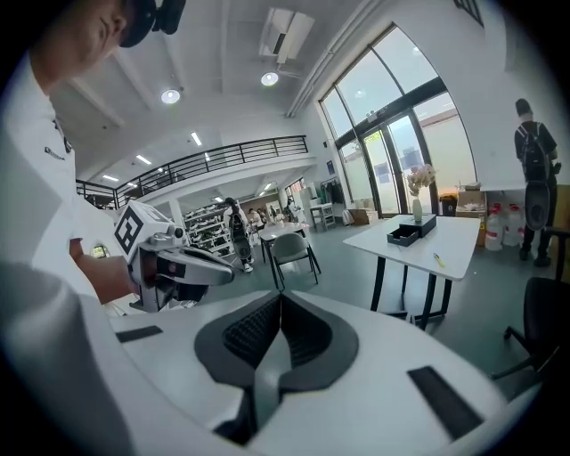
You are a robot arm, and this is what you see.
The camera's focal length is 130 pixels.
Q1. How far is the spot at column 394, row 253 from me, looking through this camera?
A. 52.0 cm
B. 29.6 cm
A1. A

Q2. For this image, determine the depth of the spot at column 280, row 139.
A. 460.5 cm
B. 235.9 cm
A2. A

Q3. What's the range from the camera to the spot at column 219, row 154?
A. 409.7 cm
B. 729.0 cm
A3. A

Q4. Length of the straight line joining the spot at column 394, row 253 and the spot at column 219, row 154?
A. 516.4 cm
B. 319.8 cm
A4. A

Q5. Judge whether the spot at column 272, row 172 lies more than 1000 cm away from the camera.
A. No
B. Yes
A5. A

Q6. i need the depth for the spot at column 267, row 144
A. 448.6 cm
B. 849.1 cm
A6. A

